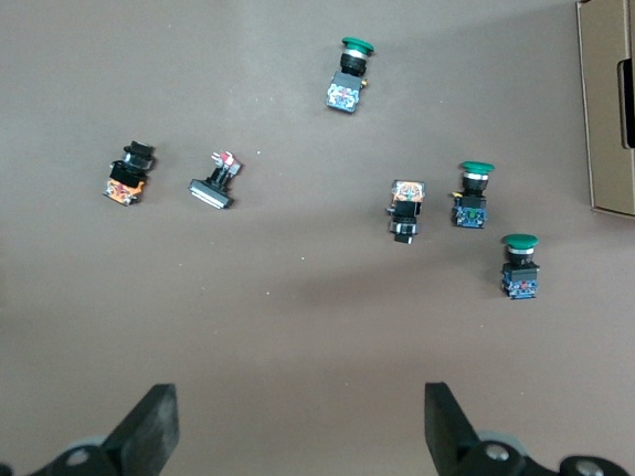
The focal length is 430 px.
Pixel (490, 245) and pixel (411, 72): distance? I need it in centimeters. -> approx. 23.9 centimeters
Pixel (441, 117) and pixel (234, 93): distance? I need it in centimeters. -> approx. 25.3 centimeters
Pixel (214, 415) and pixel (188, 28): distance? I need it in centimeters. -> approx. 52.0 centimeters
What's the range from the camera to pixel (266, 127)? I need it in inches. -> approx. 20.9 inches
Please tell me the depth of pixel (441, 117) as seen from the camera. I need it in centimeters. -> approx. 51.7 centimeters
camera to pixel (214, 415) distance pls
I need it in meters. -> approx. 0.619 meters
